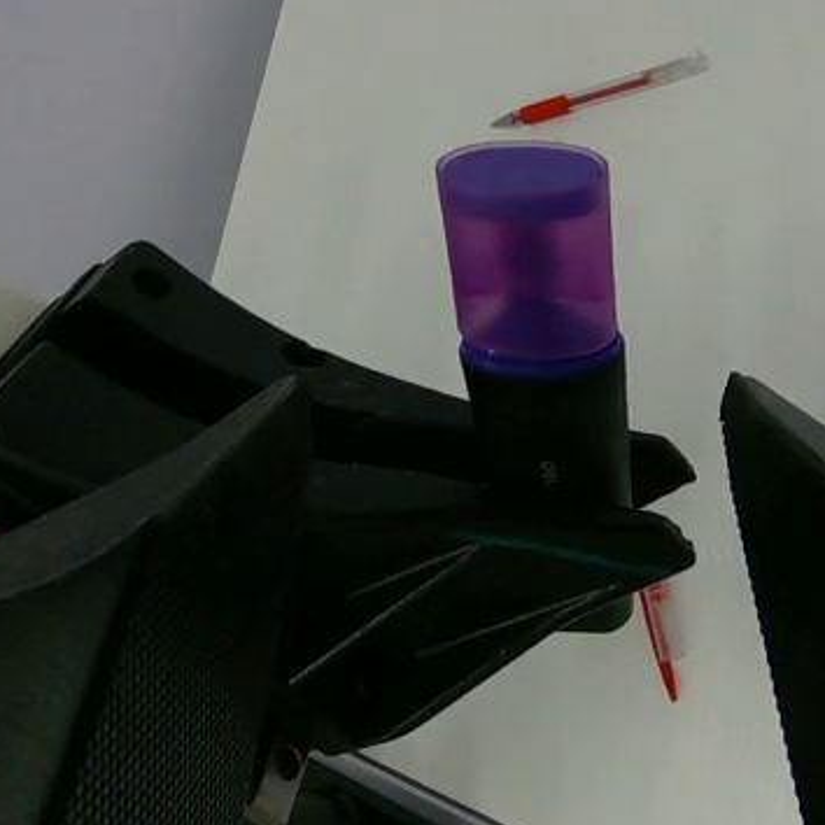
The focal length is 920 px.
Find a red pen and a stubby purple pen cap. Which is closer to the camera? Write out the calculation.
Red pen: pixel (534, 113), depth ≈ 50.7 cm
Stubby purple pen cap: pixel (527, 229), depth ≈ 13.2 cm
Compare the depths: 13.2 < 50.7
Closer to the camera: stubby purple pen cap
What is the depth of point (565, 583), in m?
0.162
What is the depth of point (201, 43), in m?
0.734
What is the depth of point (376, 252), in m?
0.565
